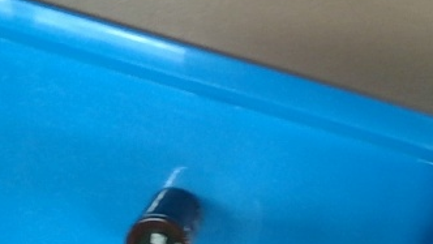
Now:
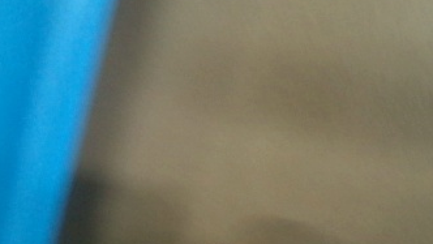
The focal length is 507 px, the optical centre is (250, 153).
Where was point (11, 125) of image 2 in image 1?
out of view
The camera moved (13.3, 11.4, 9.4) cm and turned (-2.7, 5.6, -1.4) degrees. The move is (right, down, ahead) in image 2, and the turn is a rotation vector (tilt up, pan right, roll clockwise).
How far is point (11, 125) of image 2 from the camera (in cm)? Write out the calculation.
In image 1: out of view, so can't triangulate
Depth by eye ≈ 19.9 cm
